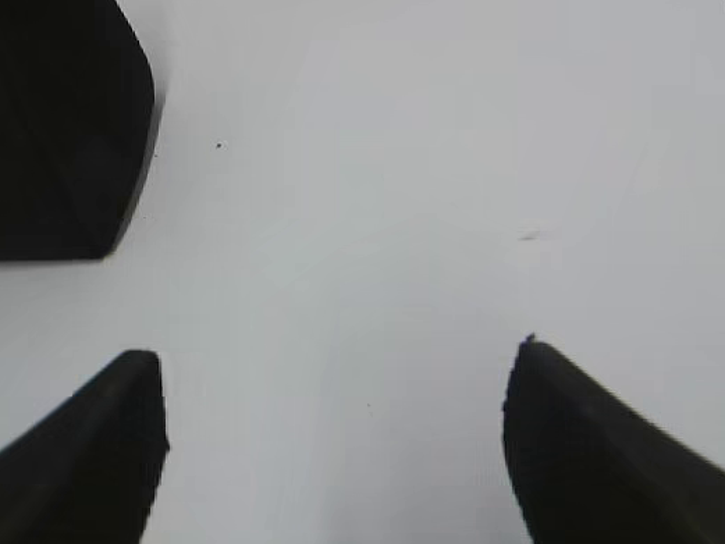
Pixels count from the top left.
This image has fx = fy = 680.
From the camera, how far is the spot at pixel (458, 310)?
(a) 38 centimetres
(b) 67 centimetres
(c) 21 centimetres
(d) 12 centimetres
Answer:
a
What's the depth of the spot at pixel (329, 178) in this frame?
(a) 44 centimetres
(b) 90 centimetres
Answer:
a
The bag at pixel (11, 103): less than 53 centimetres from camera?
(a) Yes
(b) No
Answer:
a
